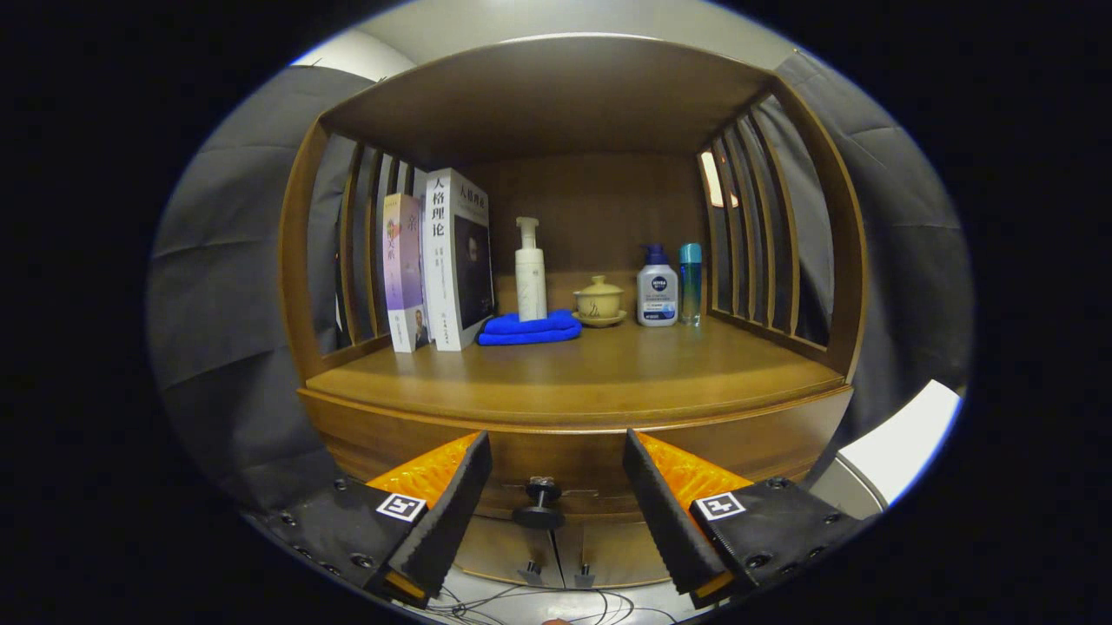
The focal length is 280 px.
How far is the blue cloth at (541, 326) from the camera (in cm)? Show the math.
True span: about 12.6 cm
Edge pixels: (482, 331), (580, 323)
Span in the image = sqrt((580 - 482)^2 + (331 - 323)^2) = 98 px
Depth = focal length * true span / span in the image = 280 * 12.6 / 98 = 36.0 cm
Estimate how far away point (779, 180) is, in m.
0.209
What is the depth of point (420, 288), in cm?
34.6
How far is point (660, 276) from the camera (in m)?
0.392
